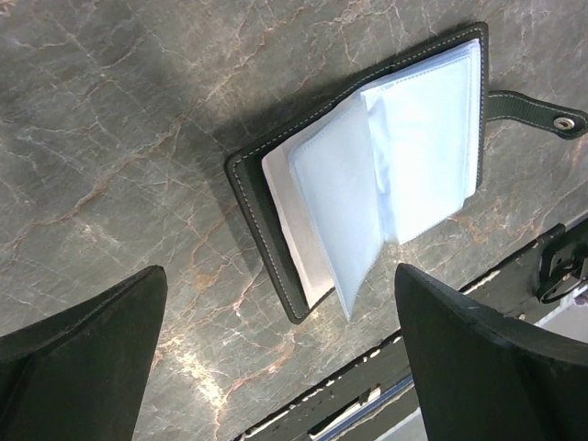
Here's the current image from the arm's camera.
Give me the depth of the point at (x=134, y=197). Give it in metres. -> 0.168 m
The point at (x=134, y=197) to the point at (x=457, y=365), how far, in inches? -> 5.4 in
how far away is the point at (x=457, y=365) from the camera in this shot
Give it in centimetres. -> 9.6 cm
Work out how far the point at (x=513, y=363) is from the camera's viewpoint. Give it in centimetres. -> 7.3 cm
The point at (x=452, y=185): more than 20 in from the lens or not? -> no
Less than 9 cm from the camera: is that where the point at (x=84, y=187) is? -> no
